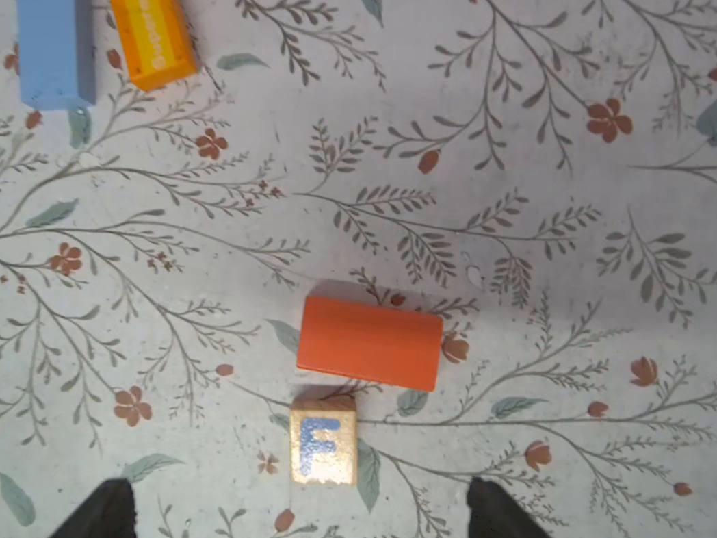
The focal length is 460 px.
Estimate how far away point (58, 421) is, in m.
0.224
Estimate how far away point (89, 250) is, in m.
0.224
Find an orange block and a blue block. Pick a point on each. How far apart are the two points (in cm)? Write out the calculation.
Orange block: pixel (362, 341), depth ≈ 19.6 cm
Blue block: pixel (57, 81), depth ≈ 21.0 cm
Difference across the image ≈ 17.6 cm
Depth difference = 21.0 − 19.6 = 1.4 cm
Total distance = √(difference across the image² + depth difference²) = √(17.6² + 1.4²) = 17.7 cm
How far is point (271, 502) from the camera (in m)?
0.215
